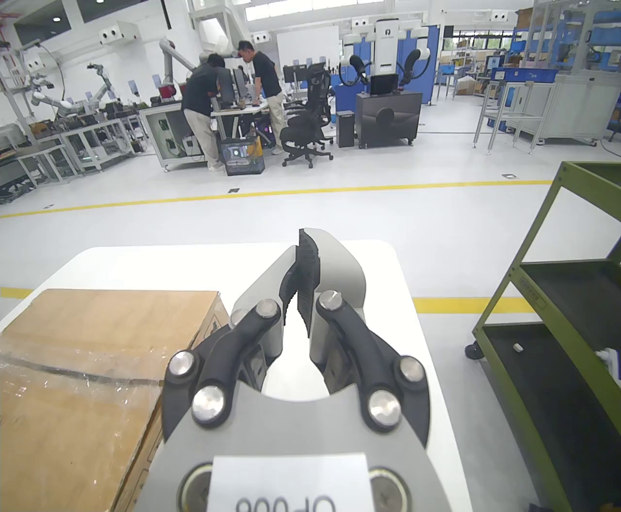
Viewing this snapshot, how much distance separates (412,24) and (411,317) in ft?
12.802

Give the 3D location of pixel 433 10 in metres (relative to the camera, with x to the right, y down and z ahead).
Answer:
(3.138, -5.592, 4.903)

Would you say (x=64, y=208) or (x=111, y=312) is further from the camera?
(x=64, y=208)

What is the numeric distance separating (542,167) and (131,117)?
6701 mm

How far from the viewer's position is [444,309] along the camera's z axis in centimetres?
112.1

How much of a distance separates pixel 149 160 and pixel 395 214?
4.282 meters

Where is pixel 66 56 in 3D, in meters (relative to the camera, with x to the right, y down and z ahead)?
(-5.218, -4.315, 4.593)

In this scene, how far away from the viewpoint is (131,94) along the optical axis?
204.18 inches

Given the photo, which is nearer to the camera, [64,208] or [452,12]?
[64,208]

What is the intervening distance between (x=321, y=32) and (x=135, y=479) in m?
7.255

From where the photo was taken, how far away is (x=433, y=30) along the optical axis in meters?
4.263

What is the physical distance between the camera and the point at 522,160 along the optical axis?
249.7cm

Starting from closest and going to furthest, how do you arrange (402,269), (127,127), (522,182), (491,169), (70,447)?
(70,447), (402,269), (522,182), (491,169), (127,127)

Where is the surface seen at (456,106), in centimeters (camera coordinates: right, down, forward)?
(374.0, -341.4, 528.0)

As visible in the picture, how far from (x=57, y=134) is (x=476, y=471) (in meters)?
6.132

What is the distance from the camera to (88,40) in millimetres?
4566

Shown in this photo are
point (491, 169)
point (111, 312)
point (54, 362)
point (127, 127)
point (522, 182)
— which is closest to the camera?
point (54, 362)

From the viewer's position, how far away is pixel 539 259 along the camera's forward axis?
1.297 metres

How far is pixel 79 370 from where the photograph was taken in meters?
0.227

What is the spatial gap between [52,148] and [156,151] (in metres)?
2.207

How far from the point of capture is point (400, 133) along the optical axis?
3.129 meters

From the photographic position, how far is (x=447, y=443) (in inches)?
10.76
